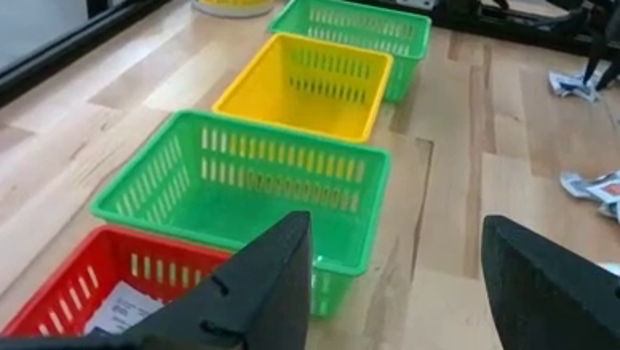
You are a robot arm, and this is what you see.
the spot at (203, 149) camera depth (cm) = 37
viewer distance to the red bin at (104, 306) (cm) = 28
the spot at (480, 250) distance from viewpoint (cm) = 36
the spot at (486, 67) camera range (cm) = 59
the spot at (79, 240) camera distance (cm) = 35
